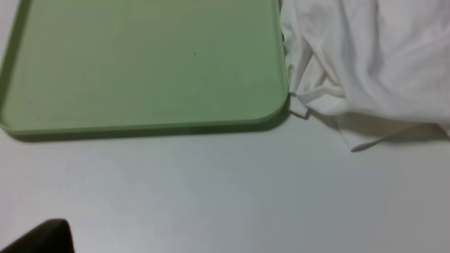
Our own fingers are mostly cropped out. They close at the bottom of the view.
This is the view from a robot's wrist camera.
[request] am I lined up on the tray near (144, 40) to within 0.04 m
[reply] nope
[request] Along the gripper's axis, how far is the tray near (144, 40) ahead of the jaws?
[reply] 0.31 m
